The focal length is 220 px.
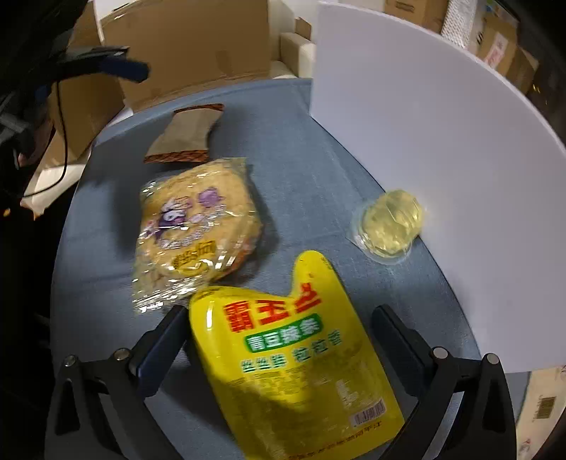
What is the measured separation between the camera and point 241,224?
0.380 feet

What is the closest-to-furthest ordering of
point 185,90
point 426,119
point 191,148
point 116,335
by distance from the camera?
1. point 426,119
2. point 116,335
3. point 191,148
4. point 185,90

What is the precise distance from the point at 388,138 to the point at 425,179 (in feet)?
0.115

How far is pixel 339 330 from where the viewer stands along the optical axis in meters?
0.096

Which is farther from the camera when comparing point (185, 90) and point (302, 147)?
point (185, 90)

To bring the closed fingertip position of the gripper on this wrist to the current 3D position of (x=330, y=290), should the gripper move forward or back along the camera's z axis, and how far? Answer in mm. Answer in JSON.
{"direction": "back", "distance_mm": 25}

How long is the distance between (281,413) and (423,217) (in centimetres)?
13.9

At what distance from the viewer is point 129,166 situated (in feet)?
0.556

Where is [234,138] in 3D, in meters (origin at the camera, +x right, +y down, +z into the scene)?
(-0.040, -0.096, 0.176)

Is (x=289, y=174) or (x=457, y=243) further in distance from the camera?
(x=289, y=174)

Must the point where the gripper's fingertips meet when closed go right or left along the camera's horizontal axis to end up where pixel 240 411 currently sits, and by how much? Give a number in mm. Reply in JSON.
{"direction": "left", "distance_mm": 20}

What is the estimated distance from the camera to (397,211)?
10.9cm

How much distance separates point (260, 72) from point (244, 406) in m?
0.922

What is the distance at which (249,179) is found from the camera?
15.6 cm

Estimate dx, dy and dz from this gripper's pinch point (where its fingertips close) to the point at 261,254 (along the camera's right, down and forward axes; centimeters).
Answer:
(-1.1, -3.1, 0.3)

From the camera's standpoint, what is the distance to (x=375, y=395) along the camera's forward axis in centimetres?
8.3

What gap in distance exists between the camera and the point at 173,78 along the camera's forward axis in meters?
0.558

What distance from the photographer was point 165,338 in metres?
0.081

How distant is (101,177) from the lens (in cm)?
16.7

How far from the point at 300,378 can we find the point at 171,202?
4.95 inches

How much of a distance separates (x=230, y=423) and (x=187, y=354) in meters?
0.047

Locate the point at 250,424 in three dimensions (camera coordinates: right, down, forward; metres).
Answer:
(-0.014, 0.090, 0.080)

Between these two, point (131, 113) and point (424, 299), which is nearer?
point (424, 299)

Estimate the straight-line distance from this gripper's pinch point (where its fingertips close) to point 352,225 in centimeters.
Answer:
7.0

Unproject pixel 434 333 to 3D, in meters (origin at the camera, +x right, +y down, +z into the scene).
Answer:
(0.102, 0.059, 0.107)

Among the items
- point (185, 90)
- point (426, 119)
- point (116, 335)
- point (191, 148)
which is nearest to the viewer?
point (426, 119)

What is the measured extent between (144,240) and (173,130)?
0.387 feet
